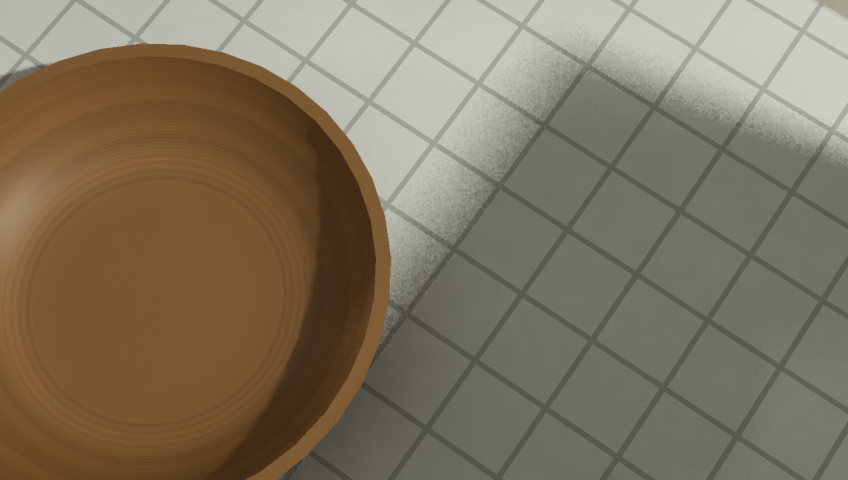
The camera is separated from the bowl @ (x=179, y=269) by 28.2 centimetres.
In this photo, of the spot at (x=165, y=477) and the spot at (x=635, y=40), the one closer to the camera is the spot at (x=165, y=477).
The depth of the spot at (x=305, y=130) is 27.6 centimetres.
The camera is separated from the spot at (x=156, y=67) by 27.9 centimetres.
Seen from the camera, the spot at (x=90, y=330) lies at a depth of 27.8 centimetres.
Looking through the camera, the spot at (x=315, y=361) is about 26.9 centimetres away.
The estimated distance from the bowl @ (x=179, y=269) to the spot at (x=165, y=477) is 4.6 centimetres.
